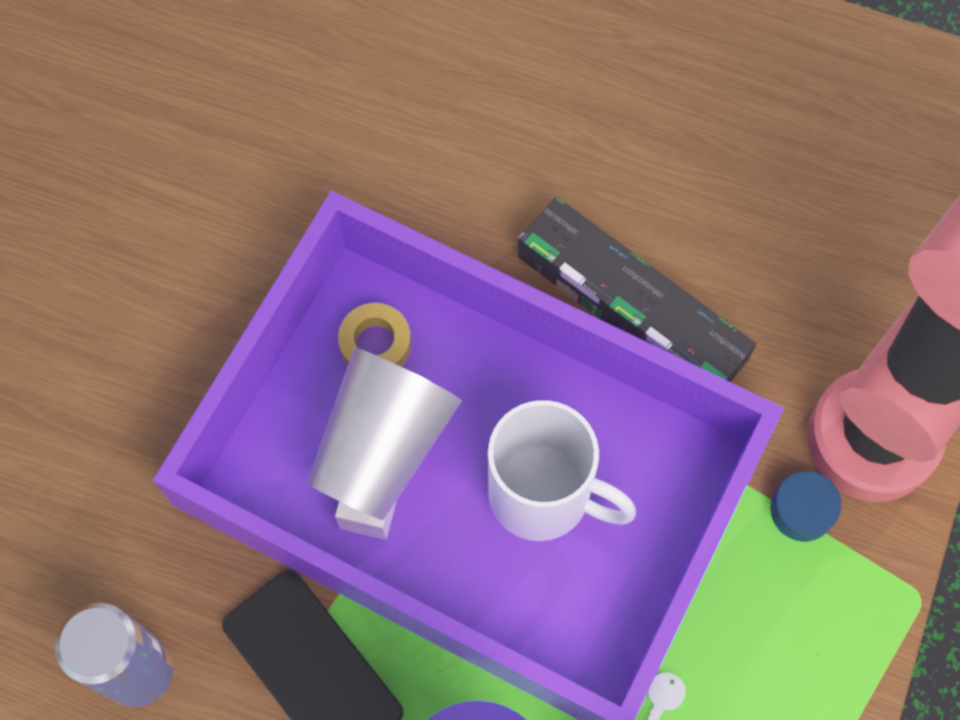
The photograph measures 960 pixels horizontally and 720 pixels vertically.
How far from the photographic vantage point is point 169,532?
1147mm

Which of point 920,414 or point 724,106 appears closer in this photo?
point 920,414

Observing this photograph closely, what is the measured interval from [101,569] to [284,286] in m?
0.26

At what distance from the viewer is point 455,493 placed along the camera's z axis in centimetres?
115.2

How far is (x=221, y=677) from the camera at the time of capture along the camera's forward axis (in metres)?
1.11

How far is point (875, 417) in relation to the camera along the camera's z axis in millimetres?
1026

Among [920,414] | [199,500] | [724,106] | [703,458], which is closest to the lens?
[920,414]

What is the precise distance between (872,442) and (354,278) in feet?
1.39

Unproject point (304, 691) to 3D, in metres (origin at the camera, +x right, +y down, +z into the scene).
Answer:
(-0.128, 0.242, 1.097)

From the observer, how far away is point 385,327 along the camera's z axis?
1197 millimetres

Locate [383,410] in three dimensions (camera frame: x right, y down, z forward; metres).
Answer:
(-0.067, 0.035, 1.047)

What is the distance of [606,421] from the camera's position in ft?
3.84

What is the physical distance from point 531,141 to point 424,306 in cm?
17.4

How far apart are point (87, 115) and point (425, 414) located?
437 mm

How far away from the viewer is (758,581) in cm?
113.2

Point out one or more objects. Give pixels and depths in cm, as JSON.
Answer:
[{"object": "can", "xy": [113, 655], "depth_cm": 98.2}, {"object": "box", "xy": [629, 291], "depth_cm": 117.0}]

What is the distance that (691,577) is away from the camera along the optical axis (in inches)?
41.62

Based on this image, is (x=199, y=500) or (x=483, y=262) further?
(x=483, y=262)
